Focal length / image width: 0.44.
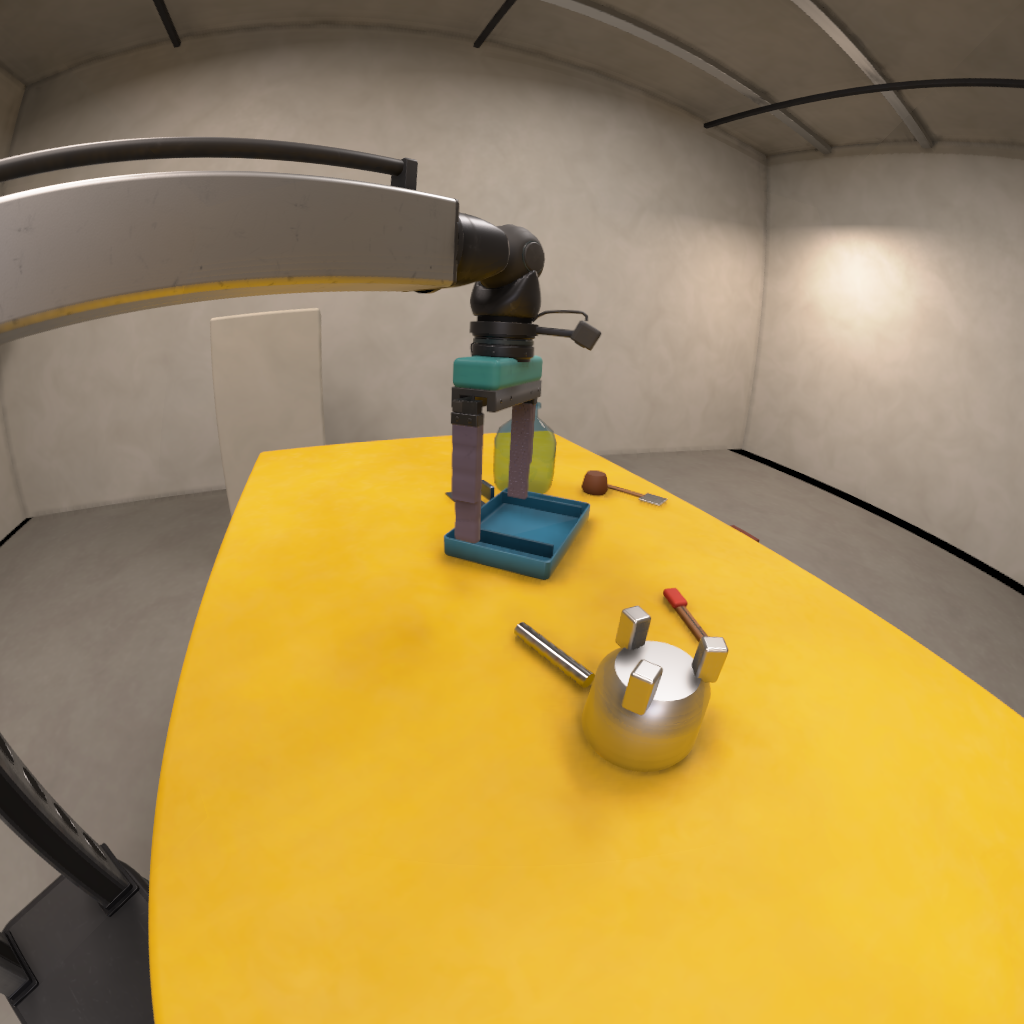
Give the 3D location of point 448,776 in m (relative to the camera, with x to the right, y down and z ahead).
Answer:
(-0.046, 0.193, 0.289)

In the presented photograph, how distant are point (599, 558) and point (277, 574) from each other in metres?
0.432

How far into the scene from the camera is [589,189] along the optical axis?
308.0cm

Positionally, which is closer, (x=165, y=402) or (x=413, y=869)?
(x=413, y=869)

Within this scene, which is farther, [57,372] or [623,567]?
[57,372]

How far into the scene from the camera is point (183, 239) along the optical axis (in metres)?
0.168

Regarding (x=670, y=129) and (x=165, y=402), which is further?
(x=670, y=129)

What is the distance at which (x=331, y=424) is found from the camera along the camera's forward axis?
3.091 meters

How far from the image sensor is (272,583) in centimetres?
50.2

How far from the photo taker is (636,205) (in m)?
3.282

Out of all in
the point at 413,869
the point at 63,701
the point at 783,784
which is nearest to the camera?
the point at 413,869

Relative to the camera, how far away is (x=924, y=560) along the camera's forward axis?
2345 mm

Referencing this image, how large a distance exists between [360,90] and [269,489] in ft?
10.964

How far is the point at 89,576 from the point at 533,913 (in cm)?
274.6

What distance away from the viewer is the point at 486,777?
29.0 centimetres

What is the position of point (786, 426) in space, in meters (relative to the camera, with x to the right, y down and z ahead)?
(3.040, -0.947, 4.296)

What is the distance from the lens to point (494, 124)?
2.582 metres

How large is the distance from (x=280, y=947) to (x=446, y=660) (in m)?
0.294

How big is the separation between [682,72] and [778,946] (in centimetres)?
474.9

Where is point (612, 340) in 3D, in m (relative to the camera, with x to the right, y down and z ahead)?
(0.890, -1.519, 3.730)

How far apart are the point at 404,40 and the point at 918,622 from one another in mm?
5161

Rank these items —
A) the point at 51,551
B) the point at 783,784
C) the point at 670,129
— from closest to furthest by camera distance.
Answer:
the point at 783,784
the point at 51,551
the point at 670,129

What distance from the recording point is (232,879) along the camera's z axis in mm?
178
